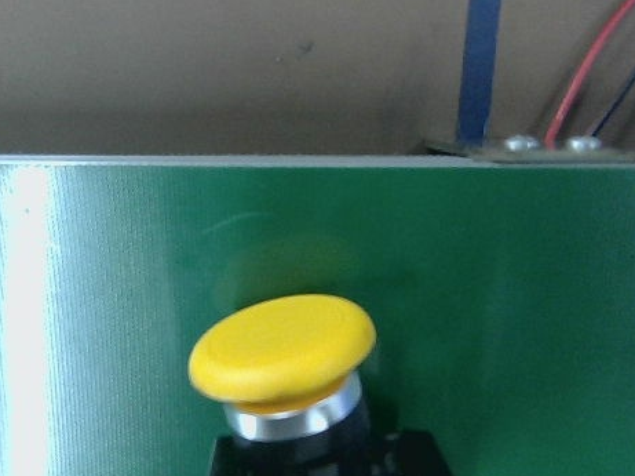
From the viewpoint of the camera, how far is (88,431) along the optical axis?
0.160m

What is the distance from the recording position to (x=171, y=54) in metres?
0.208

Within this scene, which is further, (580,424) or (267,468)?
(580,424)

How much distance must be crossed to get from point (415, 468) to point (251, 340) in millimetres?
45

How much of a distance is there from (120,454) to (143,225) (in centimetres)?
6.0

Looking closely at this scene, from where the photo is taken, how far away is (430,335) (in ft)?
0.515

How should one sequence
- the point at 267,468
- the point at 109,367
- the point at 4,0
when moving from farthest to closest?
the point at 4,0 > the point at 109,367 > the point at 267,468

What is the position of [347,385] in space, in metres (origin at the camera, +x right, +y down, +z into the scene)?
(0.006, 0.031, 0.136)

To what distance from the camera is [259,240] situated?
151 millimetres

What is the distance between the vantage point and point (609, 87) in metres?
0.213

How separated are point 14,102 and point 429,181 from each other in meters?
0.145

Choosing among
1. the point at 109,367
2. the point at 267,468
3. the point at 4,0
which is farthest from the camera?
the point at 4,0

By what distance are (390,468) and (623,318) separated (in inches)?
2.62

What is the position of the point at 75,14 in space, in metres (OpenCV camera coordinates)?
(-0.079, -0.073, 0.205)

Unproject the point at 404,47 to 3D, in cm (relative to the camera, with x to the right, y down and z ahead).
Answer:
(2.8, -6.1, 21.0)

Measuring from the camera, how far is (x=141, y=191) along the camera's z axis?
0.486 ft

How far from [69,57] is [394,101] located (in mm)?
108

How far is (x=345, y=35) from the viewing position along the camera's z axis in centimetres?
20.8

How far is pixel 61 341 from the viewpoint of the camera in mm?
155

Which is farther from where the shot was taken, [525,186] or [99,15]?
[99,15]

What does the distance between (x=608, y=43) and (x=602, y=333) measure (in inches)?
4.05

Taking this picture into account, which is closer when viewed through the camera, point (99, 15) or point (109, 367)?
point (109, 367)

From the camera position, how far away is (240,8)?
20.6cm
